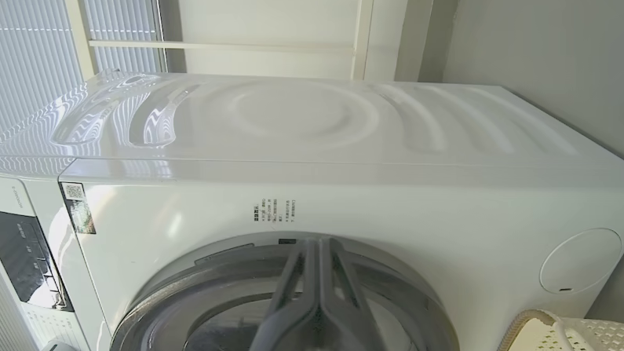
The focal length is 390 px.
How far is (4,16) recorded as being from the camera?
111.6cm

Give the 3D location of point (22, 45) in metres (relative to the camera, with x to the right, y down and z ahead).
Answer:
(-0.897, -0.402, 1.155)

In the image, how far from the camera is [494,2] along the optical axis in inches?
34.12

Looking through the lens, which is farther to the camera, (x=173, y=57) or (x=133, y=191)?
(x=173, y=57)

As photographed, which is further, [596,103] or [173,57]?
[173,57]

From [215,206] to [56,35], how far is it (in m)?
1.129

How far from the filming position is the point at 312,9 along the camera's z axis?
1.108m

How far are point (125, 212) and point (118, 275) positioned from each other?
0.084 meters

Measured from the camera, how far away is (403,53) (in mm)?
1178

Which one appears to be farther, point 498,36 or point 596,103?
point 498,36

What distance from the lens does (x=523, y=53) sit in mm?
756

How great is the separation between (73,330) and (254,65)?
894mm

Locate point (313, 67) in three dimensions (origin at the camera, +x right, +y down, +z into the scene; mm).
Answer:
(4, -333, 1190)

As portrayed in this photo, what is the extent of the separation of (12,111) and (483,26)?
57.18 inches

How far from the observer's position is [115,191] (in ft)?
1.246

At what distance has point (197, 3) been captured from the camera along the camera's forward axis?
42.69 inches

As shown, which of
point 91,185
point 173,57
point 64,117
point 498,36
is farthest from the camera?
point 173,57

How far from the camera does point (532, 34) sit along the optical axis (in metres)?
0.724

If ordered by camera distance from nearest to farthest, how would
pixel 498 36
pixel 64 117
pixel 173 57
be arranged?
1. pixel 64 117
2. pixel 498 36
3. pixel 173 57

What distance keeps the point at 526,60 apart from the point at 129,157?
730 millimetres

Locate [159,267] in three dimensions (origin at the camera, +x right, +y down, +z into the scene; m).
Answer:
(-0.169, 0.102, 0.419)

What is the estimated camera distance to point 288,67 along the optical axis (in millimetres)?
1178

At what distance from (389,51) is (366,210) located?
938mm
